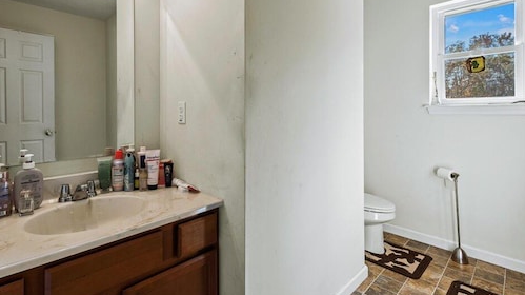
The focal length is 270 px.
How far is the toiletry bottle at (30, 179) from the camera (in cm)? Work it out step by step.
Opposite edges: (33, 154), (33, 208)
Physical span ≈ 22.2 cm
Apparent span = 208 - 154 = 54 px
Distance from the camera = focal length · physical span / apparent span = 270 · 22.2 / 54 = 111.0 cm
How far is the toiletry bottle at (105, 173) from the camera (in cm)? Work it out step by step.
Opposite edges: (105, 156), (104, 191)
Physical span ≈ 17.4 cm
Apparent span = √((105 - 104)² + (191 - 156)²) = 35 px
Distance from the camera = focal length · physical span / apparent span = 270 · 17.4 / 35 = 134.2 cm
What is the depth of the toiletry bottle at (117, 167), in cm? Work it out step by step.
Opposite edges: (118, 148), (117, 191)
Physical span ≈ 21.7 cm
Apparent span = √((118 - 117)² + (191 - 148)²) = 43 px
Distance from the camera = focal length · physical span / apparent span = 270 · 21.7 / 43 = 136.3 cm
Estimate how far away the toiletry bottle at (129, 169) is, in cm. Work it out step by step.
Opposite edges: (130, 147), (128, 191)
Physical span ≈ 22.4 cm
Apparent span = √((130 - 128)² + (191 - 147)²) = 44 px
Distance from the camera = focal length · physical span / apparent span = 270 · 22.4 / 44 = 137.5 cm
